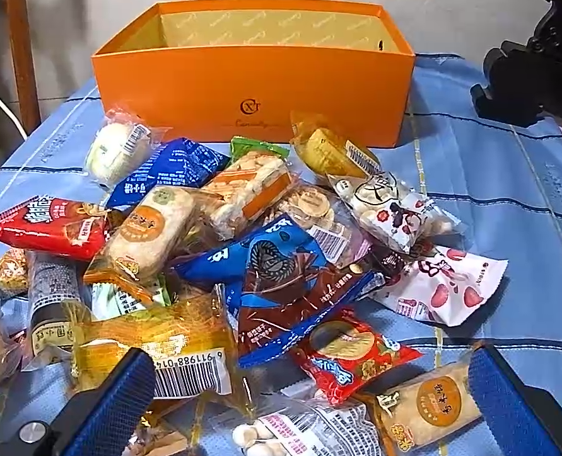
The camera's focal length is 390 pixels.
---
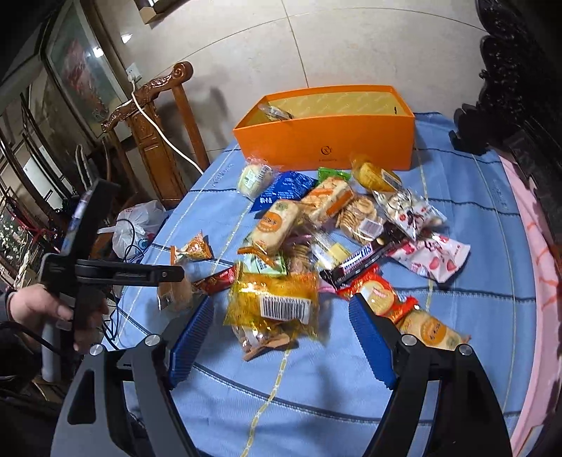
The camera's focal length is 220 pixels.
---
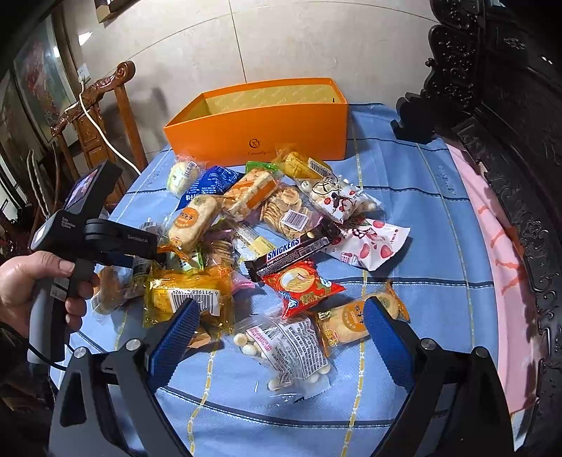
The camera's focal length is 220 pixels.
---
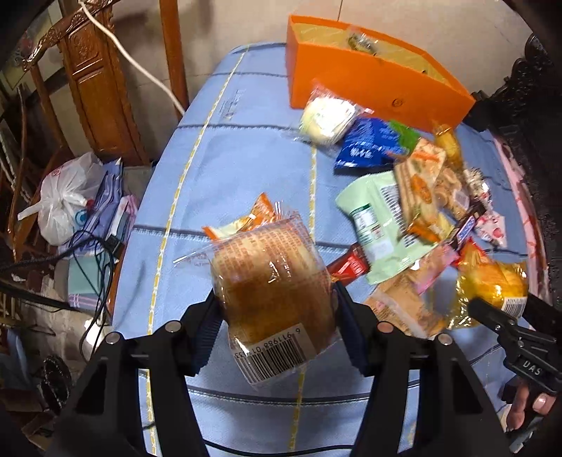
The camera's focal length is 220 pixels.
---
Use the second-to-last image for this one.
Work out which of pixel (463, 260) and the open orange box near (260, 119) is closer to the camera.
pixel (463, 260)
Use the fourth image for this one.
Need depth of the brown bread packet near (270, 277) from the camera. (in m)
0.096 meters
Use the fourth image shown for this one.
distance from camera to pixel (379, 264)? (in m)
0.197 meters
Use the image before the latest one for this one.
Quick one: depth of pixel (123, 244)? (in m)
0.172 meters
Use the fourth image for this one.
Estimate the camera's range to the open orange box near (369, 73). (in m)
0.221 meters
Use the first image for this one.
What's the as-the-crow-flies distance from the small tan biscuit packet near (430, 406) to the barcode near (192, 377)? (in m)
0.136 meters
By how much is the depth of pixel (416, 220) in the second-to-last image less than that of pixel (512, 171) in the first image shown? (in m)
0.118 meters
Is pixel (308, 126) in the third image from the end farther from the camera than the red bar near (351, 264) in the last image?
yes
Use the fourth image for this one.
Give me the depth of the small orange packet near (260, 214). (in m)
0.211 meters
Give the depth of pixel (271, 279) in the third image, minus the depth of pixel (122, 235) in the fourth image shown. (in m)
-0.225 meters
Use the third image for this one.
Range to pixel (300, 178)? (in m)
0.287 meters
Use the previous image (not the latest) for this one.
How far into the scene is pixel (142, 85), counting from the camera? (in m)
0.455 meters
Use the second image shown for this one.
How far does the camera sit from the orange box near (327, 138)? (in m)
0.343 meters
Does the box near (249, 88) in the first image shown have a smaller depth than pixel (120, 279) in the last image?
no
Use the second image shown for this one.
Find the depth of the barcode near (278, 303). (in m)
0.206 meters
